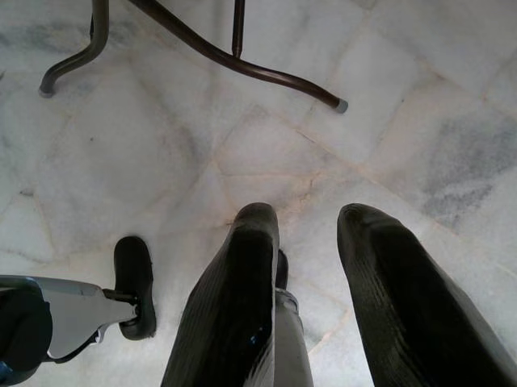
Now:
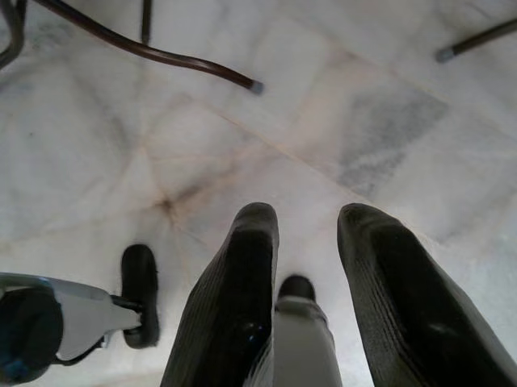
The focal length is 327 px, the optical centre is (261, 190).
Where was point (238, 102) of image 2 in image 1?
[318, 120]
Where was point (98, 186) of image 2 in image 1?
[165, 200]
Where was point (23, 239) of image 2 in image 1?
[83, 250]
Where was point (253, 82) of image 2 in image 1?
[338, 100]
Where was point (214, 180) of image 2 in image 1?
[290, 201]
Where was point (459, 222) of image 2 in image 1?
out of view
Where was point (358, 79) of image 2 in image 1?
[446, 103]
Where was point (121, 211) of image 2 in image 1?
[190, 228]
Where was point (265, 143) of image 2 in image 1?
[346, 165]
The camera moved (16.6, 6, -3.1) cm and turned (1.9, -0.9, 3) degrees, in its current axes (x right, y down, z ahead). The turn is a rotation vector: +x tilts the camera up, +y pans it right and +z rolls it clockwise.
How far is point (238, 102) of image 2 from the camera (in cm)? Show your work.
Same point in image 1: (318, 120)
Lens distortion: small
Corrected for the turn = (318, 120) rotated by (-1.9, 0.9, -3) degrees = (319, 128)
Parallax in x = 319 - 238 = 81 px
Pixels from centre = 319 - 261 = 58 px
Depth = (focal length · move right - pixels from centre · move ahead) / parallax = (327 · 16.6 - 58 · (-3.1)) / 81 = (5428.2 - (-179.8)) / 81 = 5608 / 81 = 69.2 cm
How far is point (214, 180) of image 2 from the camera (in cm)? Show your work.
Same point in image 1: (290, 201)
Lens distortion: small
Corrected for the turn = (290, 201) rotated by (-1.9, 0.9, -3) degrees = (296, 210)
Parallax in x = 296 - 214 = 82 px
Pixels from centre = 296 - 261 = 35 px
Depth = (focal length · move right - pixels from centre · move ahead) / parallax = (327 · 16.6 - 35 · (-3.1)) / 82 = (5428.2 - (-108.5)) / 82 = 5536.7 / 82 = 67.5 cm
